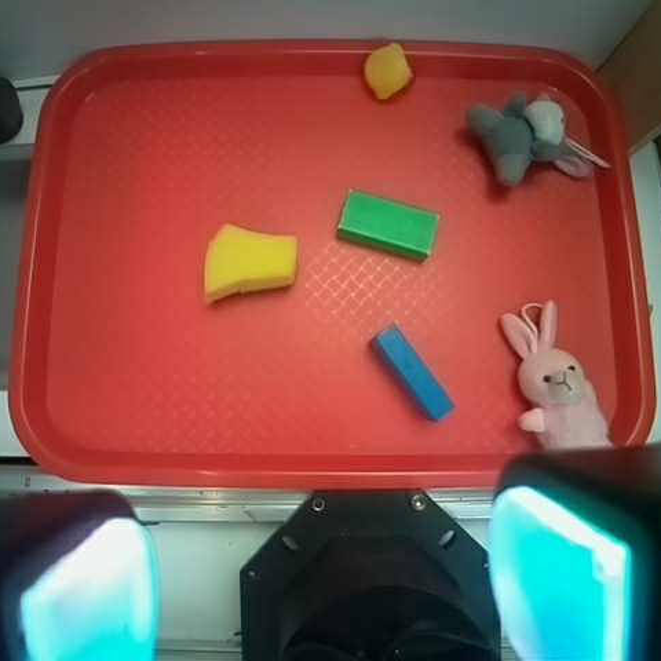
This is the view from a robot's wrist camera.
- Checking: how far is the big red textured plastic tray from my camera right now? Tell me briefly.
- The camera sees the big red textured plastic tray at a depth of 30.1 cm.
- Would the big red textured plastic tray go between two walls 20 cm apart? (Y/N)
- N
